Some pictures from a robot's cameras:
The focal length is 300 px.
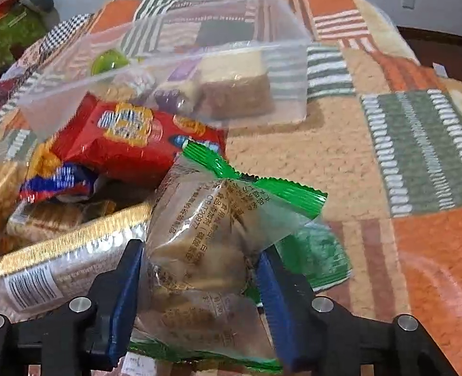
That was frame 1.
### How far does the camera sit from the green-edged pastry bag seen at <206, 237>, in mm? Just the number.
99

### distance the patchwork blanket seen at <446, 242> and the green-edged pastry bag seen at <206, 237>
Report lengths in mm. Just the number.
147

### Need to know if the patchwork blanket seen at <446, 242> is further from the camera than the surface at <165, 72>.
nope

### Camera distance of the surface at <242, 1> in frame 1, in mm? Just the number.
286

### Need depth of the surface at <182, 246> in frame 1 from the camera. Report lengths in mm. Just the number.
98

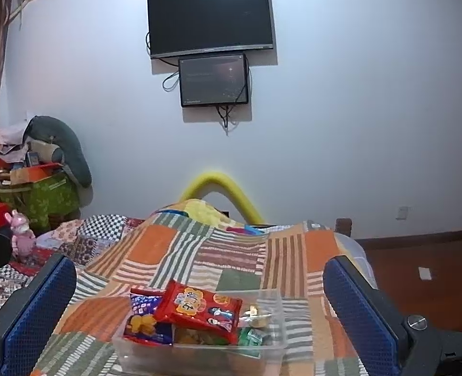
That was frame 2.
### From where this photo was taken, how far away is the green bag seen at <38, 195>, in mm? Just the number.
1516

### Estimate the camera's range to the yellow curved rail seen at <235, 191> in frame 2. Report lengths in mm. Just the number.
1819

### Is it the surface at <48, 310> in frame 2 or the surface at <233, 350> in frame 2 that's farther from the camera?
surface at <233, 350> in frame 2

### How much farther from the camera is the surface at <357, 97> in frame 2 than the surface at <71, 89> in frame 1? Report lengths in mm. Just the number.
1398

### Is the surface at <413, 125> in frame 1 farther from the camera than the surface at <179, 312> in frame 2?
nope

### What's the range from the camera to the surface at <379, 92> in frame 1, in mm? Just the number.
235

